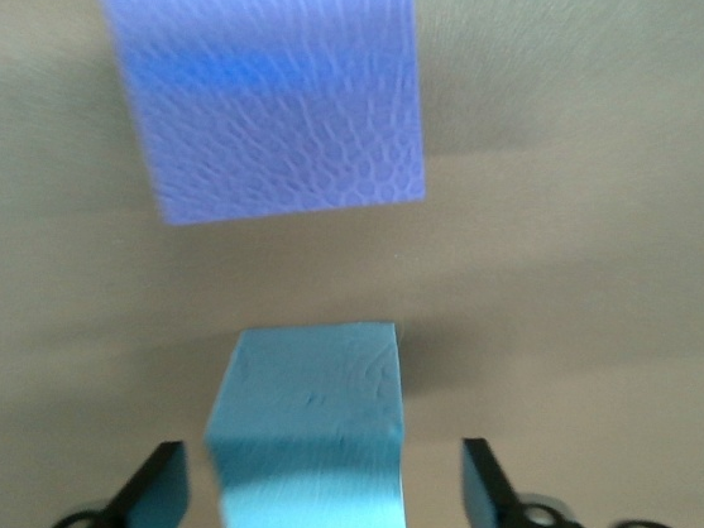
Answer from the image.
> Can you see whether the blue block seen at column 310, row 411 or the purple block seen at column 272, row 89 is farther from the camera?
That would be the blue block.
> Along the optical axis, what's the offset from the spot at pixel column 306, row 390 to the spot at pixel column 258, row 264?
It's 26 millimetres deeper.
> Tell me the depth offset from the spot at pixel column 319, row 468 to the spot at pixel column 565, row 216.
The spot at pixel column 565, row 216 is 32 millimetres farther back.
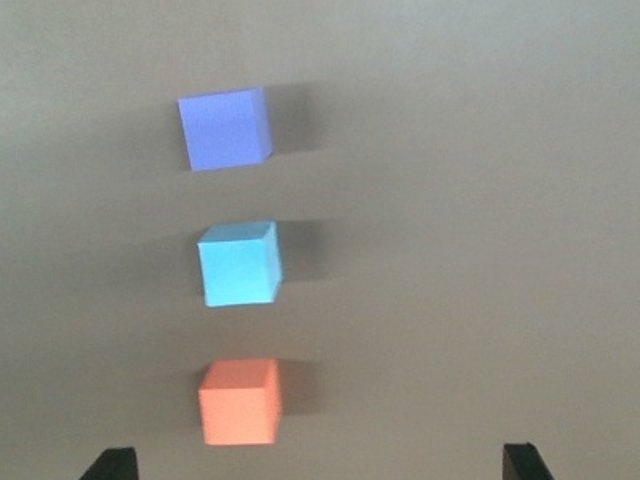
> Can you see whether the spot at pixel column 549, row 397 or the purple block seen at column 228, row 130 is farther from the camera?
That would be the spot at pixel column 549, row 397.
